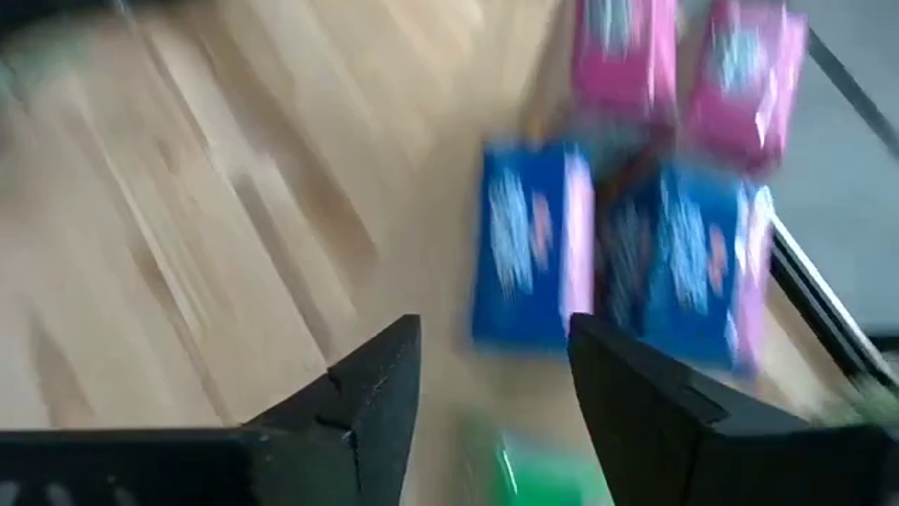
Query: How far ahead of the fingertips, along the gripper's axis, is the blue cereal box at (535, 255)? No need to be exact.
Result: 5 centimeters.
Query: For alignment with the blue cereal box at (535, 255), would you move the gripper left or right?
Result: Right.
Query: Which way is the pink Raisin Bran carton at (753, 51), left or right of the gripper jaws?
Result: Right.
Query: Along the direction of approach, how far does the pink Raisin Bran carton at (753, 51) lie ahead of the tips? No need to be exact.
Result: 9 centimeters.
